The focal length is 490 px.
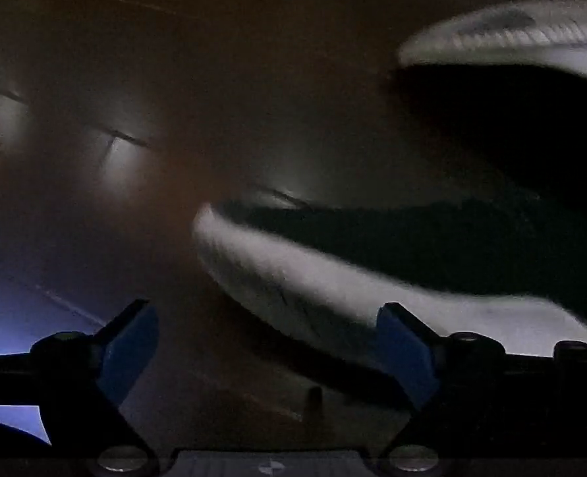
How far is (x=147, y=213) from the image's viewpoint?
30.0 cm

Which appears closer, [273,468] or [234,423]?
[273,468]

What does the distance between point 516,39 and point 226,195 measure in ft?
0.696

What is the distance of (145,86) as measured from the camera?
0.331 meters

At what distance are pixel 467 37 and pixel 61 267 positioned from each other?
0.987 feet

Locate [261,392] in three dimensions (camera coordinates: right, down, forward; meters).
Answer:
(-0.018, 0.088, 0.269)

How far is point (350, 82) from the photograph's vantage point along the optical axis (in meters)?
0.342

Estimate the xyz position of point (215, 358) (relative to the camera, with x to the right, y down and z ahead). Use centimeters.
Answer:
(-4.5, 6.9, 27.4)

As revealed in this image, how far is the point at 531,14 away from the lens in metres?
0.277

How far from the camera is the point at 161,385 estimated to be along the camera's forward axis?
0.876 feet

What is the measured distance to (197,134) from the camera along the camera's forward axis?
320 millimetres

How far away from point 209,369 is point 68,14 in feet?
1.014

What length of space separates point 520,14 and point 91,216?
316 mm

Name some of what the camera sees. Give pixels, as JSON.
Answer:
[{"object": "black sneaker", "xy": [437, 245]}]

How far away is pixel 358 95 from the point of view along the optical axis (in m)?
0.339

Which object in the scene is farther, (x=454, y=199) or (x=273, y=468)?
(x=454, y=199)

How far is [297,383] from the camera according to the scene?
0.894ft
